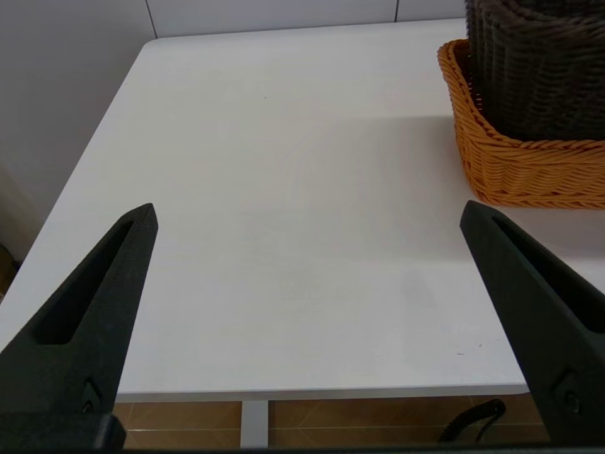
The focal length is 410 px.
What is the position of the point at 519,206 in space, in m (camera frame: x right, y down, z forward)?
(0.201, -0.019, 0.385)

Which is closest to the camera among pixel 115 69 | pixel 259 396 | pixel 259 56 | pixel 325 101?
pixel 259 396

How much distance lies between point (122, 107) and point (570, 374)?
22.36 inches

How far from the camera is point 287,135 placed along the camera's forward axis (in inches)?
18.81

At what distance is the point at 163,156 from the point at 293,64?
261mm

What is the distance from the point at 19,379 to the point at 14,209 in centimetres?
121.9

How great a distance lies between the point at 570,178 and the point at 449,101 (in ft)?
0.696

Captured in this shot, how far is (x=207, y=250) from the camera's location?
359 millimetres

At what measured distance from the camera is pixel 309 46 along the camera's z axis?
64.4cm

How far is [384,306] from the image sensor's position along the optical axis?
1.043 ft

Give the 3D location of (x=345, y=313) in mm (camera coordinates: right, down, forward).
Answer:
(33, 66, 315)

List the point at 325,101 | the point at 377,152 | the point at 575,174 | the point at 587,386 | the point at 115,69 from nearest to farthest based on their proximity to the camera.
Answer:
the point at 587,386 < the point at 575,174 < the point at 377,152 < the point at 325,101 < the point at 115,69

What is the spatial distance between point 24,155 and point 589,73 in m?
1.042

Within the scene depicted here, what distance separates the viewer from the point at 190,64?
61.0 cm

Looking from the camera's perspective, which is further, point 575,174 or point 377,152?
point 377,152

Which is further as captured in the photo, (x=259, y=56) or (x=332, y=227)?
(x=259, y=56)

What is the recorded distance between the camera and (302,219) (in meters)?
0.385

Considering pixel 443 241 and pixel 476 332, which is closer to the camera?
pixel 476 332

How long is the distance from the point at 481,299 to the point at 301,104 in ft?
1.070

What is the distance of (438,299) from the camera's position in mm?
322

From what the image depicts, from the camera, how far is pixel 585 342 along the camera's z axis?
7.4 cm

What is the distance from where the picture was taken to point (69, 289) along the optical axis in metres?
0.081

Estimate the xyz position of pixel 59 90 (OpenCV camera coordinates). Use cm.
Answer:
(-48.2, -27.1, 78.4)
